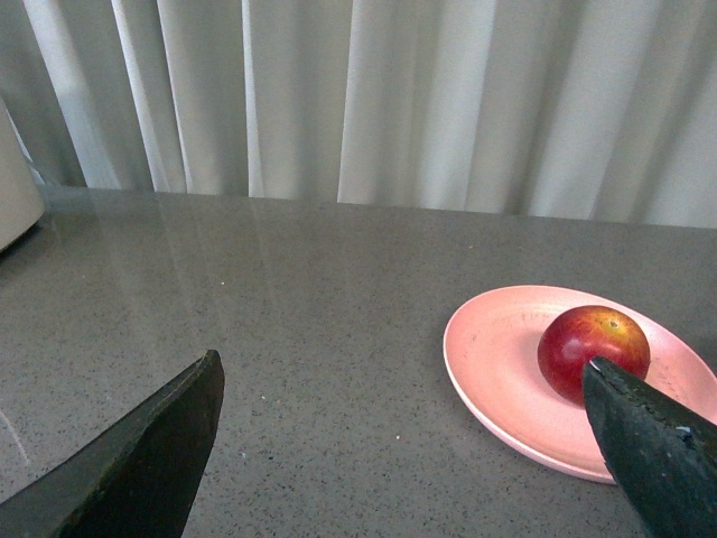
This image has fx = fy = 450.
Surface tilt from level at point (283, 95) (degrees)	82°
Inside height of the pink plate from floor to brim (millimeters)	22 mm
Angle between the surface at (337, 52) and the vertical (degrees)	1°
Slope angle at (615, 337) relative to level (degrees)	24°
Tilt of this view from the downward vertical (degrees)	59°
